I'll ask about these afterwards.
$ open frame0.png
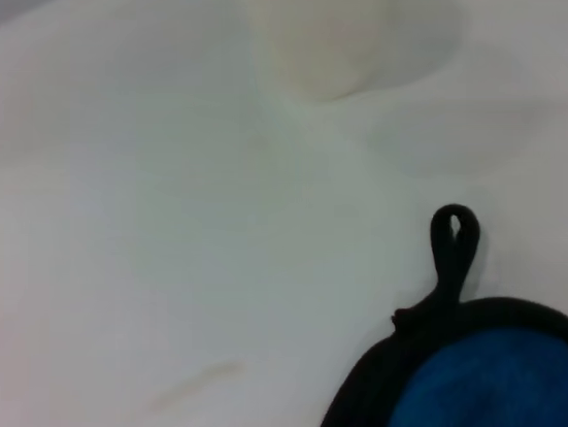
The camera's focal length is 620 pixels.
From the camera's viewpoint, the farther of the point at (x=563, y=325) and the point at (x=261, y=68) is the point at (x=261, y=68).
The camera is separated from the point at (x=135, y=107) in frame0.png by 28 cm.
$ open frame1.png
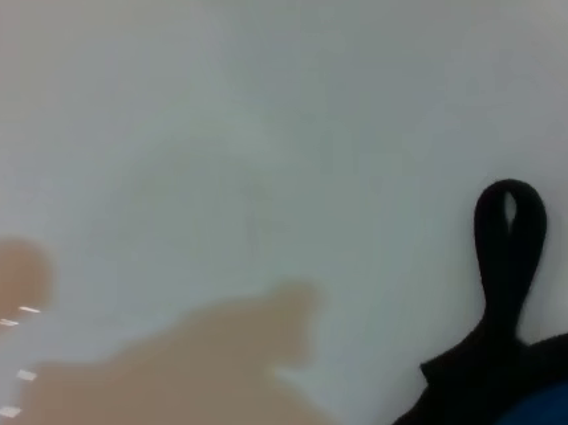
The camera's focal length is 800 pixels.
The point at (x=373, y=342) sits 18 cm from the camera.
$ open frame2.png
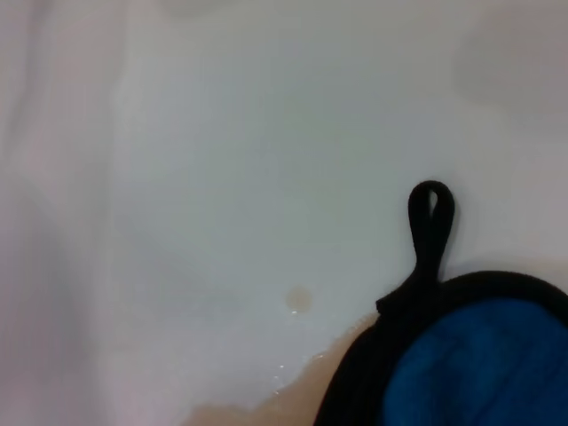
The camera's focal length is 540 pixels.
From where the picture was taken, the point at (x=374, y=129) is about 20 cm away.
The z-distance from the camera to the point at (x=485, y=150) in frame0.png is 23 cm.
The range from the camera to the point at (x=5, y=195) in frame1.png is 20 cm.
